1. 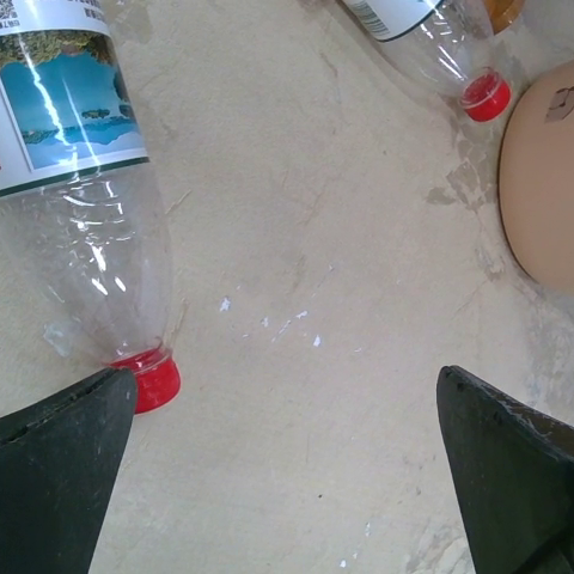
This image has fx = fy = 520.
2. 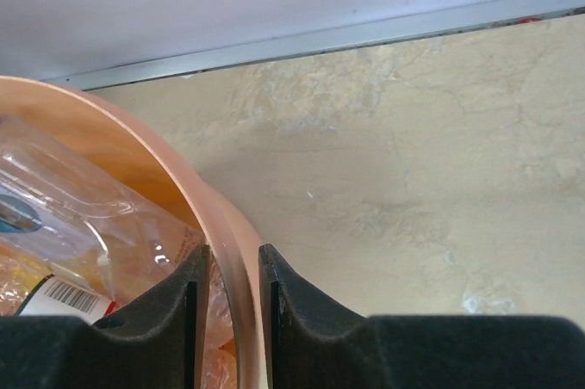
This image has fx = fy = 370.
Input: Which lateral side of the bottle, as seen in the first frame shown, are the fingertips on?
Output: right
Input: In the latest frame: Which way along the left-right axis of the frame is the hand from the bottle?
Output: right
